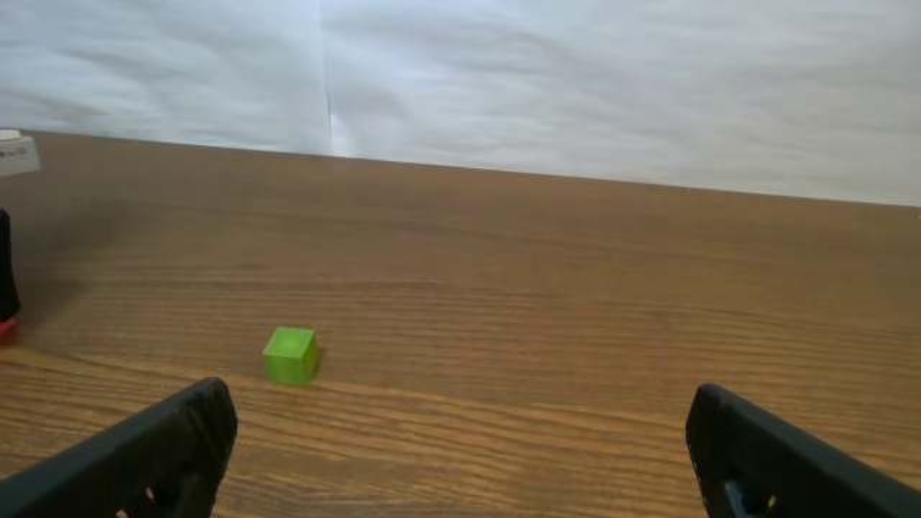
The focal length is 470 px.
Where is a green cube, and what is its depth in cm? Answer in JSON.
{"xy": [292, 351], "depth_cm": 31.0}
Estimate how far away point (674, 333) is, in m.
0.38
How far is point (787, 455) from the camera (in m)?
0.07
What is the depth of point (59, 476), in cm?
6.3
